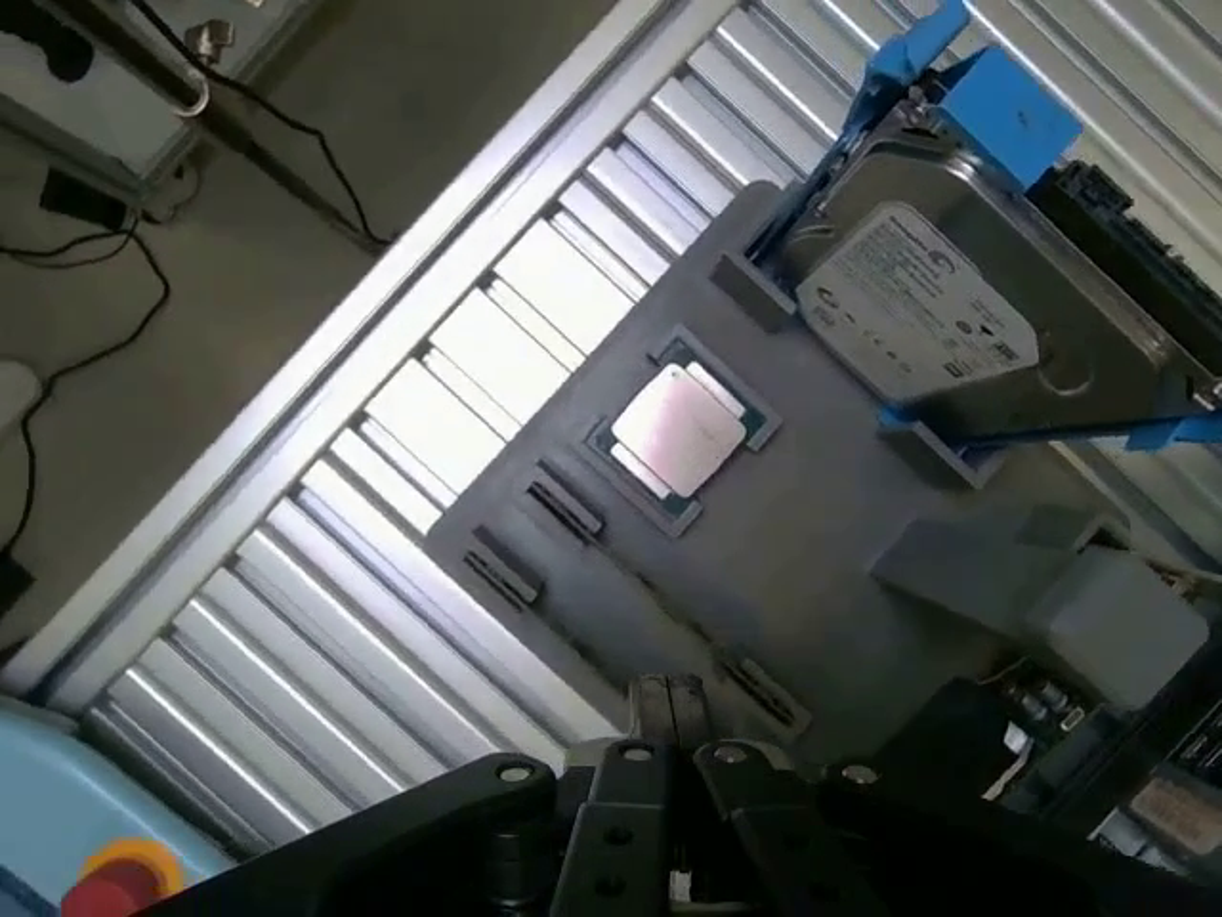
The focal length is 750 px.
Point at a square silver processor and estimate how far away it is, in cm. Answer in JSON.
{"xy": [671, 426], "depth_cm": 29.3}
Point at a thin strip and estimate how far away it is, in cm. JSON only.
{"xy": [659, 602], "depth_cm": 30.7}
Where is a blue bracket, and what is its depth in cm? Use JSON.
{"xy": [1009, 115], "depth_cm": 15.3}
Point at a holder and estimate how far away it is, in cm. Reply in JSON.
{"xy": [823, 497], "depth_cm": 30.7}
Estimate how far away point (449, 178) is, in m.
1.126
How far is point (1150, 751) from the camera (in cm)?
30.0
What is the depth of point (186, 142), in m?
1.046
